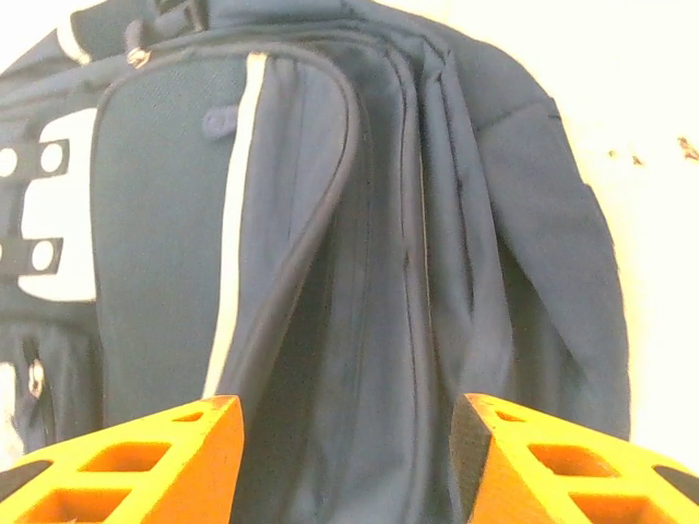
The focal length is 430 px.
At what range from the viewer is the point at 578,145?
0.174 meters

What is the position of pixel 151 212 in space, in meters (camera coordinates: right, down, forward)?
(-0.092, -0.022, 0.195)

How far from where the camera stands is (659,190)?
16.0 centimetres

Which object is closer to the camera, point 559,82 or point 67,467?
point 67,467

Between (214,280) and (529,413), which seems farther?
(214,280)

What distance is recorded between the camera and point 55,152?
0.247 m

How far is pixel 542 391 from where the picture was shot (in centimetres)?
15.6

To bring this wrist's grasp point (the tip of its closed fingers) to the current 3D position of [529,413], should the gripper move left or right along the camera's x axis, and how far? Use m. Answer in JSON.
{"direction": "right", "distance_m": 0.033}

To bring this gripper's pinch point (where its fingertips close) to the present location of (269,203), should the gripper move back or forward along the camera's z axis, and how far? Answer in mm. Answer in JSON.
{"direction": "forward", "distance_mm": 72}

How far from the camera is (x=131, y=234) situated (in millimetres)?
200

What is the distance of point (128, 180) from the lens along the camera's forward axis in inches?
7.96

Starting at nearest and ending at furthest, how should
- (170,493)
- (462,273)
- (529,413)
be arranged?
1. (170,493)
2. (529,413)
3. (462,273)

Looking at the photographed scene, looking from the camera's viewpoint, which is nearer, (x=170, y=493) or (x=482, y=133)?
(x=170, y=493)

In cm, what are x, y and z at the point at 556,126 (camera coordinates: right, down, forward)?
(7.9, -5.2, 16.4)

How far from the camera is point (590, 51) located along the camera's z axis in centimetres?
17.3

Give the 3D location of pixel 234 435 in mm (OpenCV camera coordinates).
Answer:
(-24, 36, 87)

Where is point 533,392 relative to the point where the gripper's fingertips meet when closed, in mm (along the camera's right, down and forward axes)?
(66, 13, 62)

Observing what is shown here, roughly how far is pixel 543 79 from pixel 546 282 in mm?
90

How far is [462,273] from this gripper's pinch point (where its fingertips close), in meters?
0.083

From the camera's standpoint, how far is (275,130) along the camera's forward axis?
0.166m

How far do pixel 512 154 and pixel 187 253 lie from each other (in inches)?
5.51

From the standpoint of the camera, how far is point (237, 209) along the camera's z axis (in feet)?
0.561

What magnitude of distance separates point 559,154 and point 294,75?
106 mm

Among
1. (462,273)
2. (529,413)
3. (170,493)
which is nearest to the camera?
(170,493)

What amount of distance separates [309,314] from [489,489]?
0.103m

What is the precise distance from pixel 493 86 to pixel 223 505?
16.7 cm

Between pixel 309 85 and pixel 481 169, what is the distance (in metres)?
0.073
